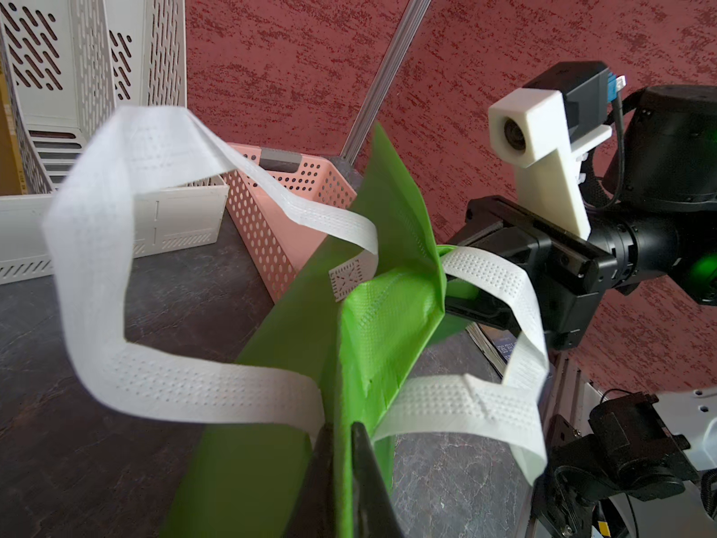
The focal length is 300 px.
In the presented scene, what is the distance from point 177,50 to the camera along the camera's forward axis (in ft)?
1.20

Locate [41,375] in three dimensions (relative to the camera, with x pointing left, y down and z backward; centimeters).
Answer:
(25.9, 8.1, -23.1)

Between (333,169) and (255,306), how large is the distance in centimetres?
30.8

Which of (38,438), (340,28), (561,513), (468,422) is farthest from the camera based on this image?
(340,28)

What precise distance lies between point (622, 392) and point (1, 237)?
98.5 centimetres

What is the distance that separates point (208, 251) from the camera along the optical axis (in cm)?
40.1

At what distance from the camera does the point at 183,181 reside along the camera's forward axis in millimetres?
101

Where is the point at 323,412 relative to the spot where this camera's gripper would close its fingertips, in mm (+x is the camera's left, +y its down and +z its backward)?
(8, -1, -13)

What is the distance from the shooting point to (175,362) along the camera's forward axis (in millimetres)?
88

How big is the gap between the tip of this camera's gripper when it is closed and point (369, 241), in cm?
8.4

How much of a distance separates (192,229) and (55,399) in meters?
0.20

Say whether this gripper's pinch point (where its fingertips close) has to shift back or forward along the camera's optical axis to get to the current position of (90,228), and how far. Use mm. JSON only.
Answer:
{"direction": "back", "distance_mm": 28}

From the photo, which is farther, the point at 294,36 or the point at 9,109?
the point at 294,36

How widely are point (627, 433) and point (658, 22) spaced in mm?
602

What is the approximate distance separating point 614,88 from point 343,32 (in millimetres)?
632

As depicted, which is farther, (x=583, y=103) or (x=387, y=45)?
(x=387, y=45)

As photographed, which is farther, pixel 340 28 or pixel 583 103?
pixel 340 28

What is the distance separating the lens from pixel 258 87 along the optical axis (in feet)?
1.93

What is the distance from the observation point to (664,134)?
190 mm

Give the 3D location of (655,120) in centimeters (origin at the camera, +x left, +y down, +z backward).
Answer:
(-17.9, -8.4, -19.2)

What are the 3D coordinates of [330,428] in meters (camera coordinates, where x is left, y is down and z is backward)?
(0.008, 0.044, -0.089)

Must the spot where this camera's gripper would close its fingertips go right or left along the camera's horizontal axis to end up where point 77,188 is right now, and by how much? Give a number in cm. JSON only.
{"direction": "left", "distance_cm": 6.1}

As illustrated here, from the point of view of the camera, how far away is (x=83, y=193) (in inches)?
2.66

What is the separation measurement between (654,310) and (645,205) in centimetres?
55.6

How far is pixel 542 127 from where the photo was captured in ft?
0.51

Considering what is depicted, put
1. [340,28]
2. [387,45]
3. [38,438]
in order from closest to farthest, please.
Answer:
1. [38,438]
2. [340,28]
3. [387,45]

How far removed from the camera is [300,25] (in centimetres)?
56.0
